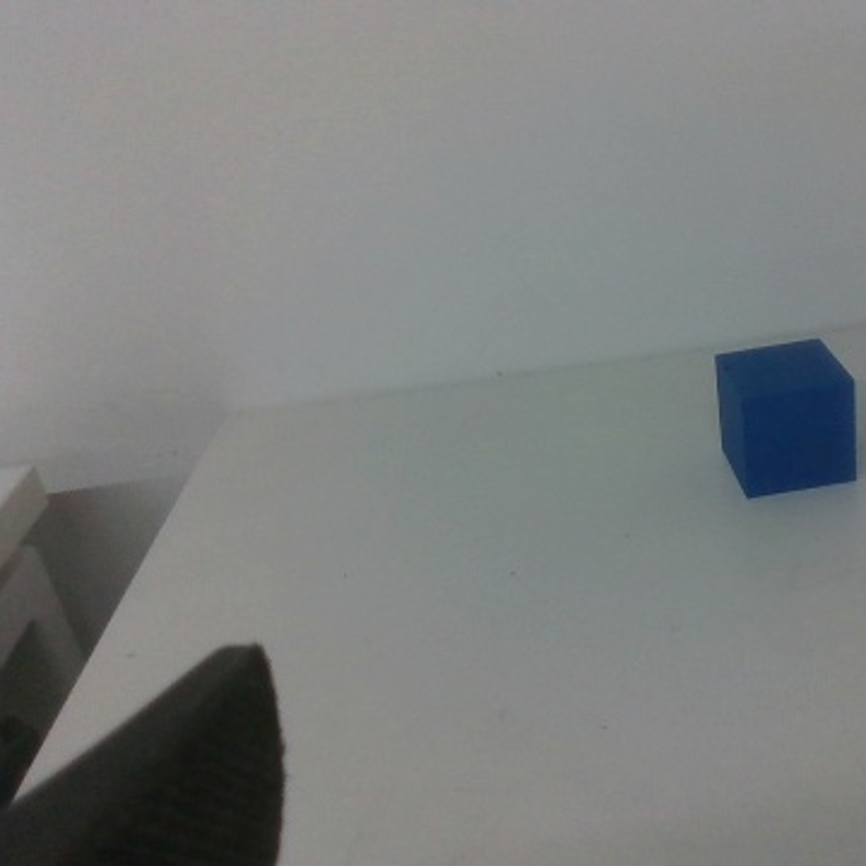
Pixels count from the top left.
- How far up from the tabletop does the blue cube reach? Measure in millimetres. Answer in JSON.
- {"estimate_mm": 54}
